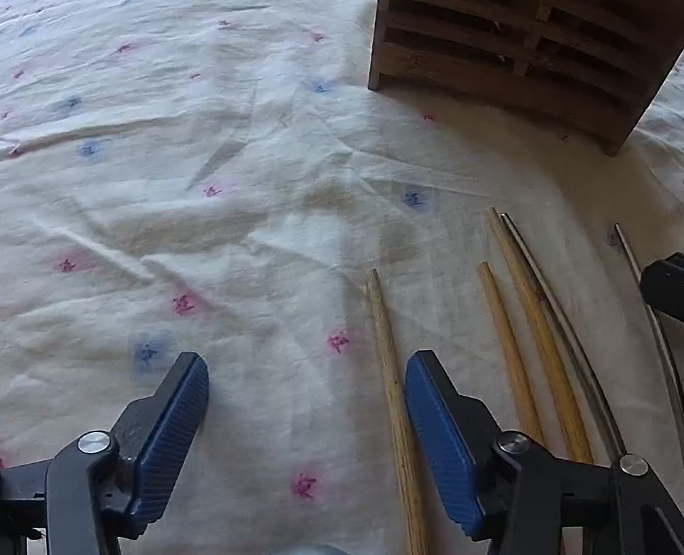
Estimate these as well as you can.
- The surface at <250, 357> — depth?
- 5.0 inches.
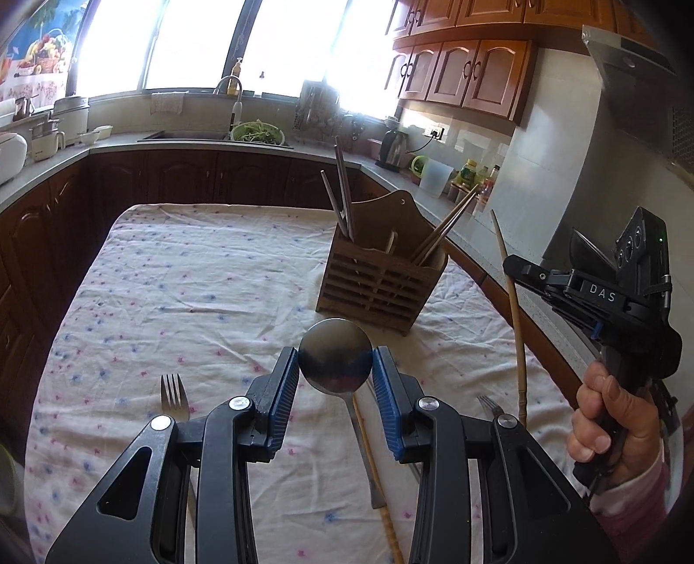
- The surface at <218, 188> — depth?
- 44.6 inches.
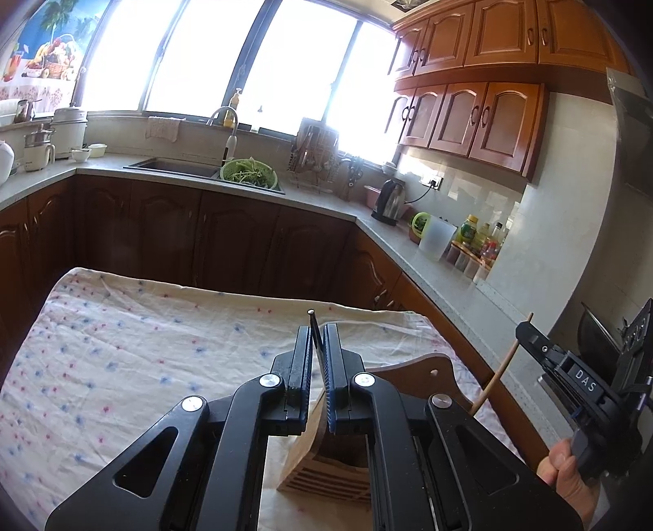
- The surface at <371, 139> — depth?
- 67.2 inches.
